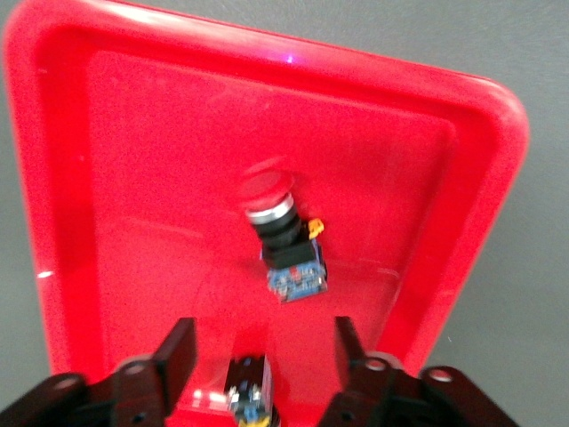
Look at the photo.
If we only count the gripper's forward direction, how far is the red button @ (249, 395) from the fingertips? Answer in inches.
3.3 inches.
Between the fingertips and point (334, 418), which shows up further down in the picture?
Point (334, 418).
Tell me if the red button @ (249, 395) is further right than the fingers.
Nope.
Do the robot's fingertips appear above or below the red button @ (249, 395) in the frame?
Above.
